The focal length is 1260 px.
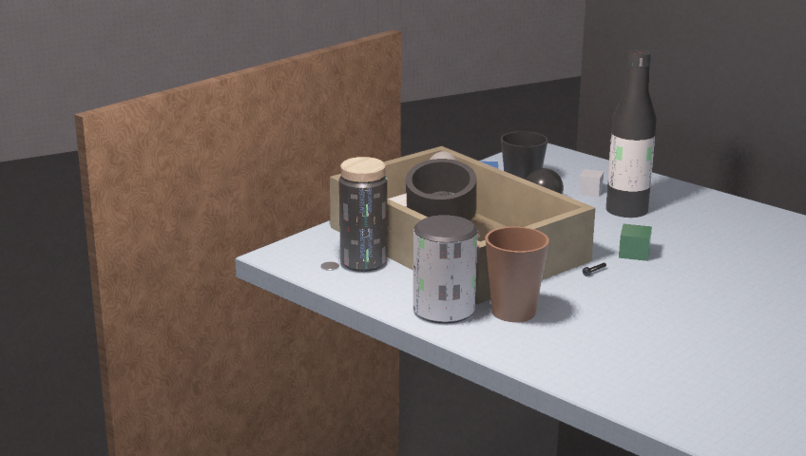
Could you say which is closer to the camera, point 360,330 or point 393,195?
point 360,330

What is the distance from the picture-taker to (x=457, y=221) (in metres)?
1.474

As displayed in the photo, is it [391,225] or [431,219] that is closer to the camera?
[431,219]

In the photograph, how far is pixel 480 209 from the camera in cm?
177.0

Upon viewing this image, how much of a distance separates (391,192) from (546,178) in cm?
22.0

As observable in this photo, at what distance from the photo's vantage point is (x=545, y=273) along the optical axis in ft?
5.202

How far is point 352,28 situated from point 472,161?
3.458 meters

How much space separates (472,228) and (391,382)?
1.083 metres

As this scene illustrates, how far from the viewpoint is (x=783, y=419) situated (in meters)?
1.286

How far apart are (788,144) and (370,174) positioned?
739 millimetres

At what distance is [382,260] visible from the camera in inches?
63.25

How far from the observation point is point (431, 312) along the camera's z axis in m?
1.469

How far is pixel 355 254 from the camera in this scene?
159.1cm

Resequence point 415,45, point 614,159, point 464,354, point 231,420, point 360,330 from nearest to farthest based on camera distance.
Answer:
point 464,354
point 360,330
point 614,159
point 231,420
point 415,45

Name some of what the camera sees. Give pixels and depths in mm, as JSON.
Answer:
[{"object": "jar", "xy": [363, 214], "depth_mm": 1567}]

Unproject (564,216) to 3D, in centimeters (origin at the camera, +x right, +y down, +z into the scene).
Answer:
(20.2, -1.5, 158.4)

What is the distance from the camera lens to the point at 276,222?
212.5 centimetres

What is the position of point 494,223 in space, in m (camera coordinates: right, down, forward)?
(0.127, -0.006, 1.744)
